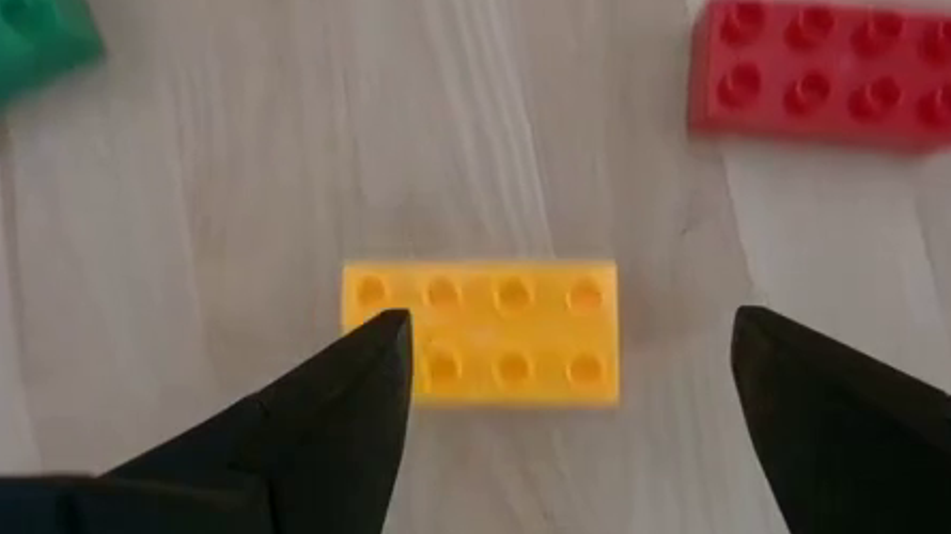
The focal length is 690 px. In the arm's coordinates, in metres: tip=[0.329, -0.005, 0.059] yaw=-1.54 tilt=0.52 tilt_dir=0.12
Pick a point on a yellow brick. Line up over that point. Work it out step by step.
Yellow brick: at (484, 336)
Going straight down, the gripper lands at: (558, 334)
Offset right in the picture ~ -0.017 m
Offset up in the picture ~ -0.001 m
Picture right, in the arm's axes = (cos(yaw), sin(yaw)) = (cos(-1.54), sin(-1.54)) = (0.031, -1.000)
Picture up, in the arm's axes = (-sin(yaw), cos(yaw)) = (1.000, 0.031)
Move = offset right * picture right + offset up * picture up = -0.017 * (0.031, -1.000) + (-0.001) * (1.000, 0.031) = (-0.002, 0.017) m
Target = tip + move = (0.329, -0.005) + (-0.002, 0.017) = (0.327, 0.012) m
Distance to move = sqrt((-0.002)**2 + 0.017**2) = 0.017 m
Lined up before moving (within 0.02 m)? 0.017 < 0.02, so yes
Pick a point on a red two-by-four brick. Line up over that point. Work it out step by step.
Red two-by-four brick: at (832, 71)
Going straight down, the gripper lands at: (558, 334)
Offset right in the picture ~ 0.065 m
Offset up in the picture ~ 0.061 m
Picture right, in the arm's axes = (cos(yaw), sin(yaw)) = (cos(-1.54), sin(-1.54)) = (0.031, -1.000)
Picture up, in the arm's axes = (-sin(yaw), cos(yaw)) = (1.000, 0.031)
Move = offset right * picture right + offset up * picture up = 0.065 * (0.031, -1.000) + 0.061 * (1.000, 0.031) = (0.063, -0.063) m
Target = tip + move = (0.329, -0.005) + (0.063, -0.063) = (0.392, -0.068) m
Distance to move = sqrt(0.063**2 + (-0.063)**2) = 0.089 m
Lined up before moving (within 0.02 m)? 0.089 >= 0.02, so no
